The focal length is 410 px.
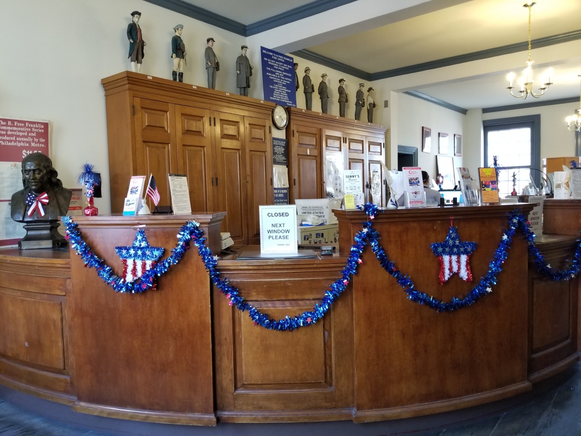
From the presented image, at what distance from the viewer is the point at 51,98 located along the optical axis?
3297mm

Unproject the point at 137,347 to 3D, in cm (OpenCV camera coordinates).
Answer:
(-81, 68, 218)

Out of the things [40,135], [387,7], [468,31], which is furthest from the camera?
[468,31]

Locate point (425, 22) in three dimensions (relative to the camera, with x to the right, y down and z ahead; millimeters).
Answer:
(1641, -2369, 5012)

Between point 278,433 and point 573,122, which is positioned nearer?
point 278,433

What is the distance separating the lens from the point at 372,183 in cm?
281

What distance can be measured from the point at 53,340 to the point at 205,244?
115 centimetres

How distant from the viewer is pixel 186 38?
172 inches

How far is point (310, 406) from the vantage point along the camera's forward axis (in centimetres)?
212

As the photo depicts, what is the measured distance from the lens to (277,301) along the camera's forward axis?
2.11 meters

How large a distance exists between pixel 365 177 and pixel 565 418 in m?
4.44

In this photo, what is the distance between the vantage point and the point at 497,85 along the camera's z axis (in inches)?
315

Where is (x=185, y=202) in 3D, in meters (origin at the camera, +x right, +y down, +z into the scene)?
(-0.59, -0.09, 2.32)

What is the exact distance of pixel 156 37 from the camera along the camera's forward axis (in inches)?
160

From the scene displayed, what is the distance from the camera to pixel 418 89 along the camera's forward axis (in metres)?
7.99

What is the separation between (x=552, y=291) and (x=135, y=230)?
103 inches

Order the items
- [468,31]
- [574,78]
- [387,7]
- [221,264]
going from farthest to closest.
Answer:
[574,78], [468,31], [387,7], [221,264]

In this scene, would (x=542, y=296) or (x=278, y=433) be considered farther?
(x=542, y=296)

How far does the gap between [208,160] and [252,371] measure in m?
2.51

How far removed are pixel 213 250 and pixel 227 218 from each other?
2.17m

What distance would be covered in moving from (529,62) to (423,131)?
3468mm

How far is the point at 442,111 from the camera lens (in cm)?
935
